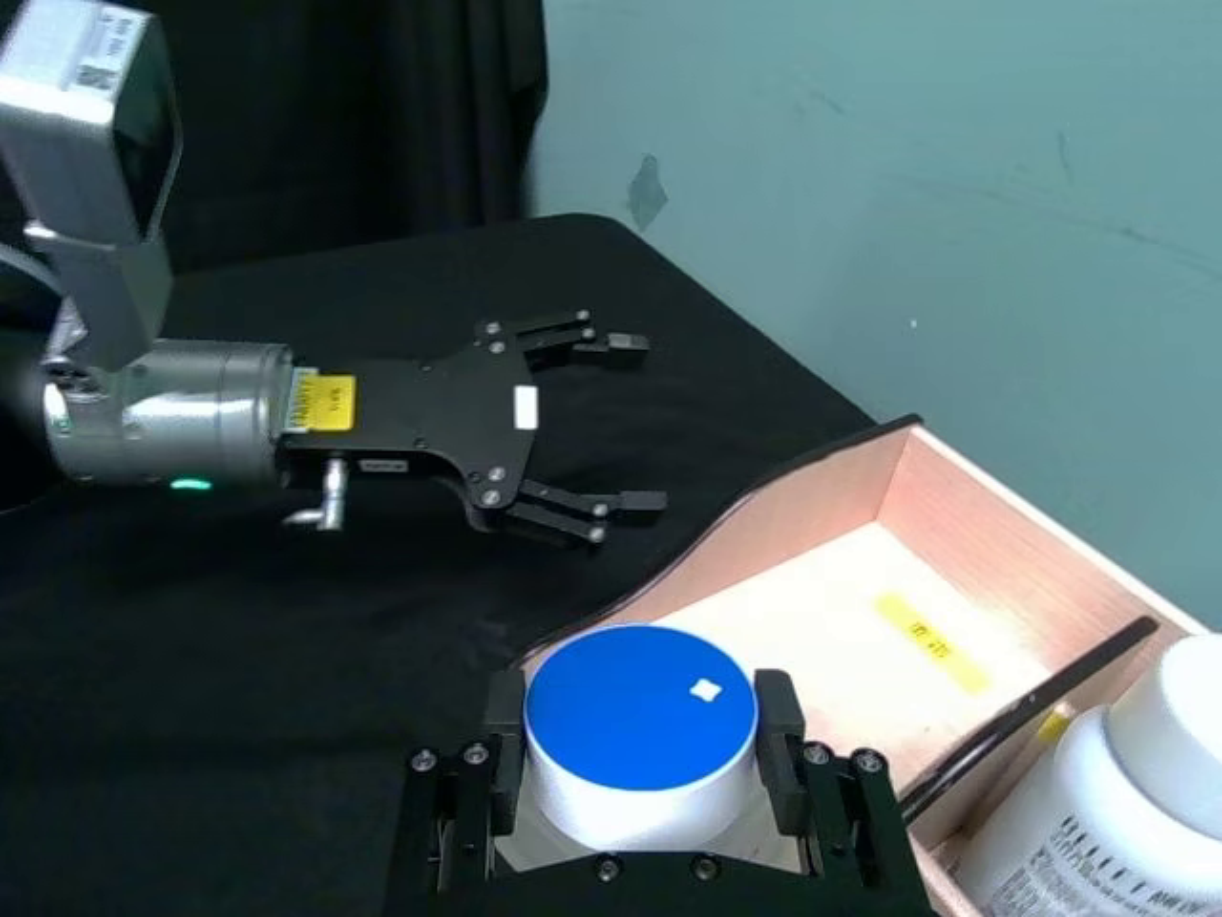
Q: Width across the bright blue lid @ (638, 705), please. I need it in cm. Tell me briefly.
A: Edge to edge, the bright blue lid @ (638, 705) spans 4.5 centimeters.
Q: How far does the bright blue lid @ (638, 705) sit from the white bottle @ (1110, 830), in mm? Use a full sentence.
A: The vector from the white bottle @ (1110, 830) to the bright blue lid @ (638, 705) has a length of 110 millimeters.
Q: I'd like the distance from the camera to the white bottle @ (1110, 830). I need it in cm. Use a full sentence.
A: The white bottle @ (1110, 830) appears at a camera distance of 16.4 centimeters.
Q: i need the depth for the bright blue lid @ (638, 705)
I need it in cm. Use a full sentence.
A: From the viewpoint of this photo, the bright blue lid @ (638, 705) is 14.9 centimeters away.
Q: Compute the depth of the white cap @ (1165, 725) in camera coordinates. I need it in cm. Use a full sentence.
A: From the lens, the white cap @ (1165, 725) is about 15.1 centimeters away.
